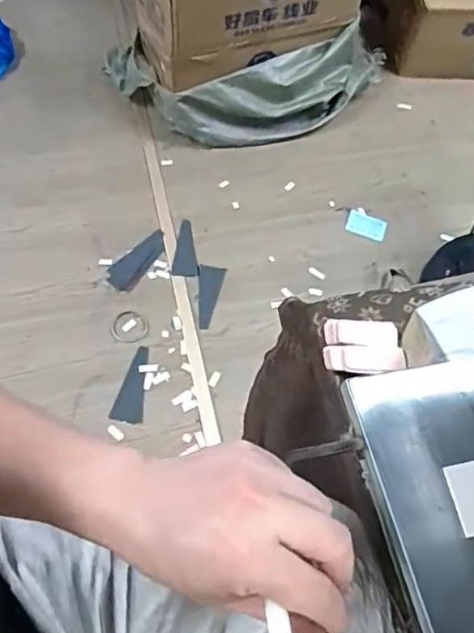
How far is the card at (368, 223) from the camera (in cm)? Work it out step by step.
Endpoints: (346, 218), (386, 231)
Actual size: about 11.5 cm
Size in the image = sqrt((386 - 346)^2 + (231 - 218)^2) = 42 px
Focal length: about 550 px
Depth = focal length * actual size / size in the image = 550 * 11.5 / 42 = 150.6 cm
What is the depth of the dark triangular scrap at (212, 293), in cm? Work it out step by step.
Endpoints: (212, 266), (202, 329)
Actual size: about 16.4 cm
Size in the image = sqrt((212 - 202)^2 + (329 - 266)^2) = 64 px
Depth = focal length * actual size / size in the image = 550 * 16.4 / 64 = 140.9 cm
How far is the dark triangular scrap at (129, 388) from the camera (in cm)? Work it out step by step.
Endpoints: (140, 346), (133, 425)
Actual size: about 18.0 cm
Size in the image = sqrt((140 - 133)^2 + (425 - 346)^2) = 79 px
Depth = focal length * actual size / size in the image = 550 * 18.0 / 79 = 125.3 cm
